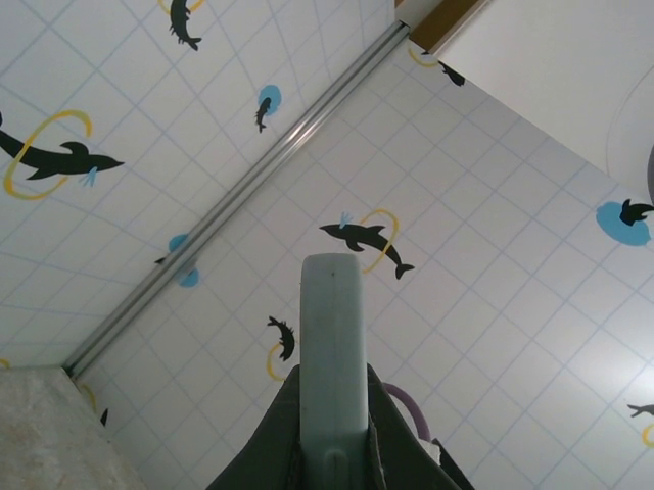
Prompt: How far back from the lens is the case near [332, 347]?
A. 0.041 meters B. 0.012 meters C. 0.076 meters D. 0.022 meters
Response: C

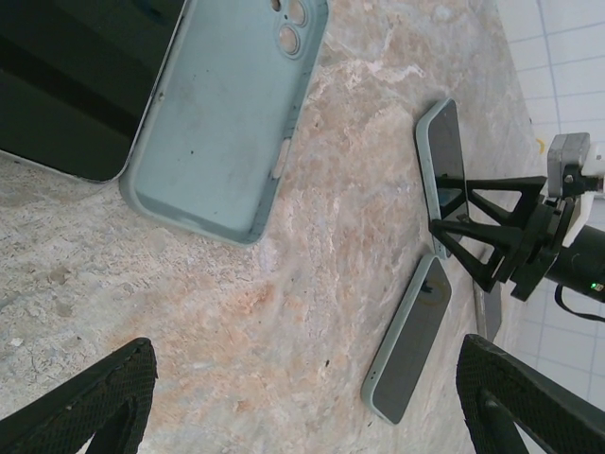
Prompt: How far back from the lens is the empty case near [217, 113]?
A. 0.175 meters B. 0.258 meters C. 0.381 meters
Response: A

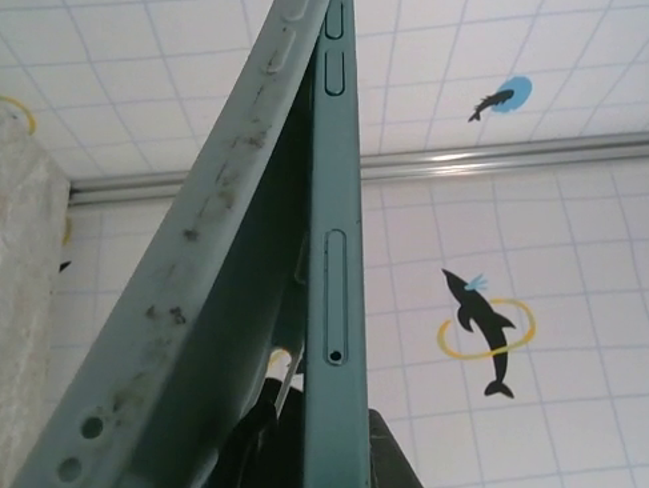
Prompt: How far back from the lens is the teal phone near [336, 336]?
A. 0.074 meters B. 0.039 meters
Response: A

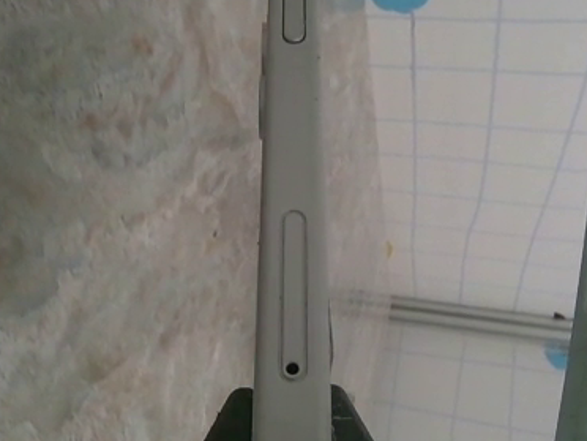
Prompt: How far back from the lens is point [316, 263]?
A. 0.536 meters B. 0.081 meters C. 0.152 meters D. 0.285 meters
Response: B

